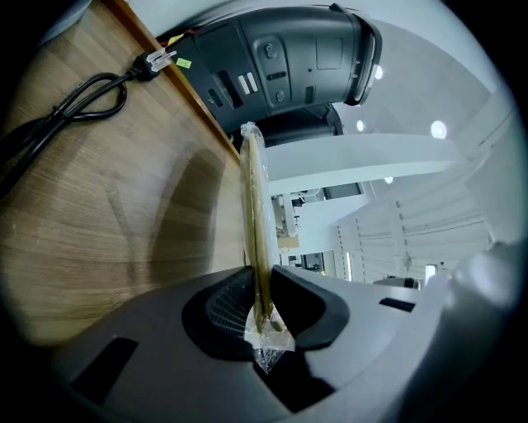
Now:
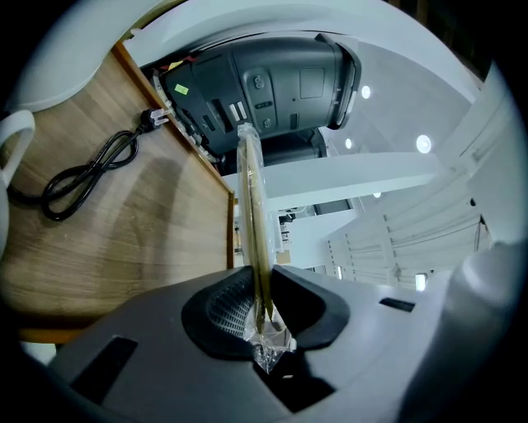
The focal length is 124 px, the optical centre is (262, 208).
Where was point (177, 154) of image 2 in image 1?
[181, 113]
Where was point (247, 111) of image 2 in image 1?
[257, 83]
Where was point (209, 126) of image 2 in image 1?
[216, 102]
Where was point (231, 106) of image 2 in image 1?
[240, 77]
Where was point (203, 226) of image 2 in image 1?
[215, 207]
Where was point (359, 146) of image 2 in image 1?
[371, 129]
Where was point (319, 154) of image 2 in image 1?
[335, 133]
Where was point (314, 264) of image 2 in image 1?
[322, 249]
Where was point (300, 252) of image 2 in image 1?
[309, 237]
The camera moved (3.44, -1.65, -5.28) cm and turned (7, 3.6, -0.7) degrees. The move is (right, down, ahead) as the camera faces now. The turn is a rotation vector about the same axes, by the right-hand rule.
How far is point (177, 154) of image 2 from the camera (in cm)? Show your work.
Match in image 1: (181, 113)
Lens distortion: too large to triangulate
Depth by eye: about 18.5 cm
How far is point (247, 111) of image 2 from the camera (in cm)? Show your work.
Match in image 1: (257, 83)
Lens distortion: too large to triangulate
Depth by eye: about 52.8 cm
